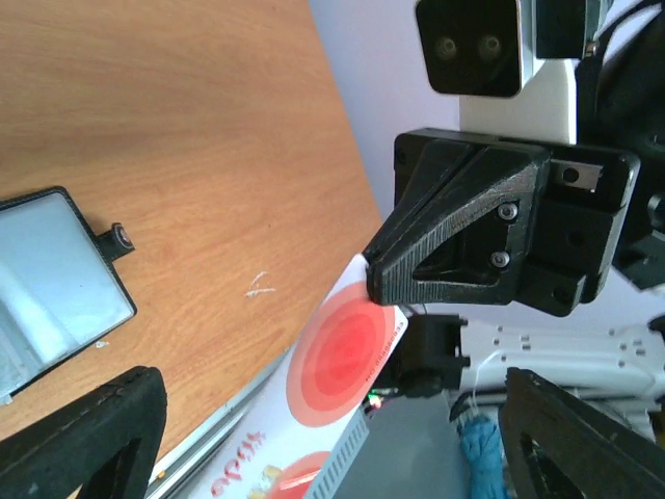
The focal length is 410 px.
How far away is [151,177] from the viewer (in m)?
0.346

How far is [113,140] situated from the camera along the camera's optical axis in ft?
1.061

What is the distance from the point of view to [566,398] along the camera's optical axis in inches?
3.00

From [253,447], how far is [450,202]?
0.332ft

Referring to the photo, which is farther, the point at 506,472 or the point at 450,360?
the point at 506,472

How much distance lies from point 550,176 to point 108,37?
36.1cm

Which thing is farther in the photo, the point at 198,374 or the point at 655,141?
the point at 198,374

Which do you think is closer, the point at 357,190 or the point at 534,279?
the point at 534,279

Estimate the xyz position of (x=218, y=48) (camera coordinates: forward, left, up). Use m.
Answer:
(0.462, 0.126, 0.227)

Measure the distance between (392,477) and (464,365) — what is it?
9.35 inches

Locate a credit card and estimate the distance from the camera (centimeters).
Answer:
[348,348], 13.6 centimeters

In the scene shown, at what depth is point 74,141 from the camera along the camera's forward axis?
0.296 metres

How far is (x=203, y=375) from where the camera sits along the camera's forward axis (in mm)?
344

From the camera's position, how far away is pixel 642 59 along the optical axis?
0.618ft

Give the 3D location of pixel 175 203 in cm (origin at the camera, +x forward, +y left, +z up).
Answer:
(36.1, 13.7, 3.8)

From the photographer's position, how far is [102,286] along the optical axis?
0.891ft

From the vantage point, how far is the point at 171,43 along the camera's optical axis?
0.403 meters

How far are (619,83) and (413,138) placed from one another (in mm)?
108
